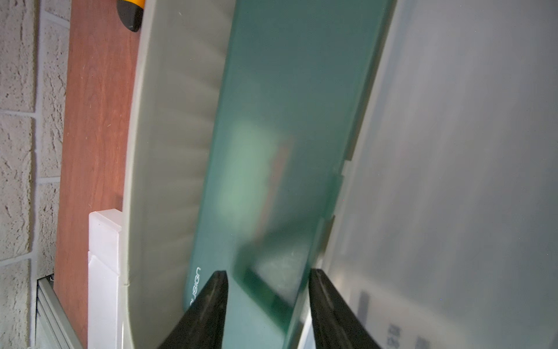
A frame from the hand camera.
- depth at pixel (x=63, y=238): 31.3 centimeters
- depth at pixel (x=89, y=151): 25.6 centimeters
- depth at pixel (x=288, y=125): 9.7 centimeters
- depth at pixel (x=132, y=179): 9.7 centimeters
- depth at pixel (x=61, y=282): 32.8 centimeters
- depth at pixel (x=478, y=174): 7.7 centimeters
